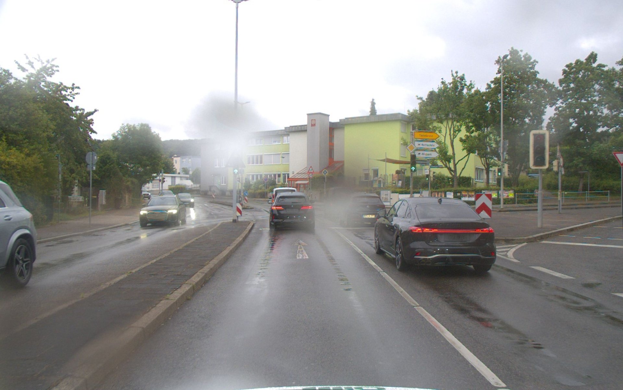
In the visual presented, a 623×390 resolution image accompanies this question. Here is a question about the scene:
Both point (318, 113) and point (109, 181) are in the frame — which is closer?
point (109, 181)

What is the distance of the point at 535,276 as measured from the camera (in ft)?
31.9

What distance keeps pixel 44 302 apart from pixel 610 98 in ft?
169

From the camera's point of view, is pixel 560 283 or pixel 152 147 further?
pixel 152 147

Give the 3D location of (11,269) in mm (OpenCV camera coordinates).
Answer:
(-4795, 1154, 8224)

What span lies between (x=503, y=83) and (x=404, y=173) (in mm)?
17230

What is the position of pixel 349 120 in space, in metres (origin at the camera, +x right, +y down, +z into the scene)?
(4.72, -9.69, 74.59)

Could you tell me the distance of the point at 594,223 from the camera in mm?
21656

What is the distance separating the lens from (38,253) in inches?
350

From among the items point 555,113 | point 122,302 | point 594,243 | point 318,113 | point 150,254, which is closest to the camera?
point 122,302

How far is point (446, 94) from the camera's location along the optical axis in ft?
167

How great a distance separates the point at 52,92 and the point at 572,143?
154 feet

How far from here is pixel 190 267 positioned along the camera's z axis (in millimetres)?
9386

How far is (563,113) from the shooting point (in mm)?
54920

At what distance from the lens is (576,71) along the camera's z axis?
51751 millimetres

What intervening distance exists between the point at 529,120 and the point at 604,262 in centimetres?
4459

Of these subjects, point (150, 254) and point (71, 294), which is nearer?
point (71, 294)

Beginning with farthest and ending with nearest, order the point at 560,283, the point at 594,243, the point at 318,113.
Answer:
the point at 318,113
the point at 594,243
the point at 560,283

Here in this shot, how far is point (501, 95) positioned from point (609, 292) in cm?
4968

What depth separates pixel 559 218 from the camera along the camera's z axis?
23608 millimetres

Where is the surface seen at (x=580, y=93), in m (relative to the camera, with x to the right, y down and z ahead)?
(24.73, -8.76, 49.01)

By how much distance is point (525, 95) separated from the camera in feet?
180

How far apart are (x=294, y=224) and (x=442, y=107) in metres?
34.6
